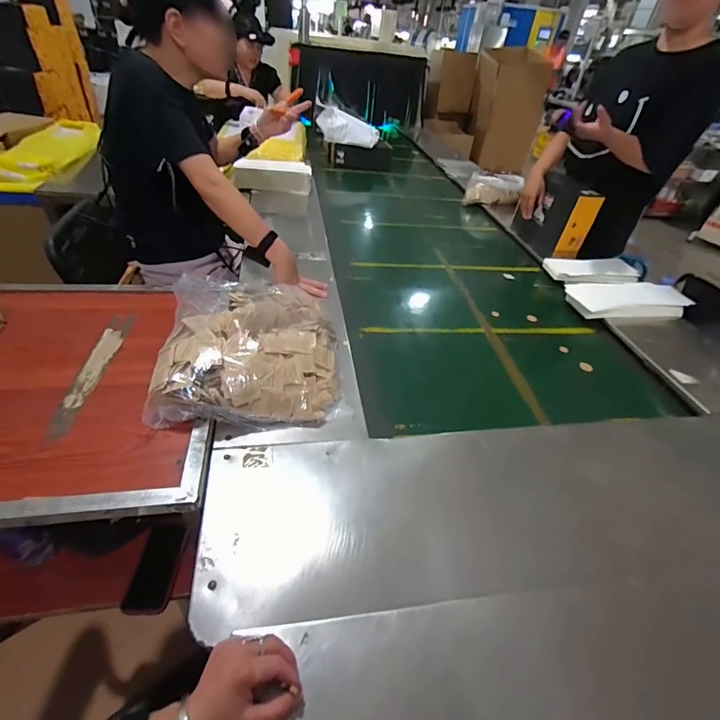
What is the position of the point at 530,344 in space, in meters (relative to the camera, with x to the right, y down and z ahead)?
(0.659, -0.060, 1.491)

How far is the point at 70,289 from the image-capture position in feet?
2.955

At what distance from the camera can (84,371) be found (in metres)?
0.708

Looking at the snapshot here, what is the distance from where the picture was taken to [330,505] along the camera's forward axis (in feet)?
1.933

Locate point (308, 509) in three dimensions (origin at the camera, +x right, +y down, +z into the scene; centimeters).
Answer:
(-7.7, 22.5, 58.0)

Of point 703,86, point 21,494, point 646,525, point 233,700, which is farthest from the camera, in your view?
point 703,86

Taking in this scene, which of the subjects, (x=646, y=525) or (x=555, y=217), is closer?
(x=646, y=525)

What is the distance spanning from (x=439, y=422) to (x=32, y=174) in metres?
1.867

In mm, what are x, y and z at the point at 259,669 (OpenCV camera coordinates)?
(-95, 292, 365)

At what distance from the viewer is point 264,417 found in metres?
0.677

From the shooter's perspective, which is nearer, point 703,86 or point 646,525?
point 646,525

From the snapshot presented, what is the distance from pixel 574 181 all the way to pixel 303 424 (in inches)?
53.76

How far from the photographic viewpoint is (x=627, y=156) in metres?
1.170

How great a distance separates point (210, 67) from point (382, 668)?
1274mm

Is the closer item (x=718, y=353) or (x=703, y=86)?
(x=718, y=353)

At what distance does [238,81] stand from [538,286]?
6.602 feet

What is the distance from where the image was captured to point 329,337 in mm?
822

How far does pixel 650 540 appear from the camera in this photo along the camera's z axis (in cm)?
62.7

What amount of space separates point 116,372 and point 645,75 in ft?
5.877

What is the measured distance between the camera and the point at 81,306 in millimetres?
851

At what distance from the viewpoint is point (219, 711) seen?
1.143ft

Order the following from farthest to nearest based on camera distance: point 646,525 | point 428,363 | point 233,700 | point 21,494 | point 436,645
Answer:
1. point 428,363
2. point 646,525
3. point 21,494
4. point 436,645
5. point 233,700

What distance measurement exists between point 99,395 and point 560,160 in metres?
1.736
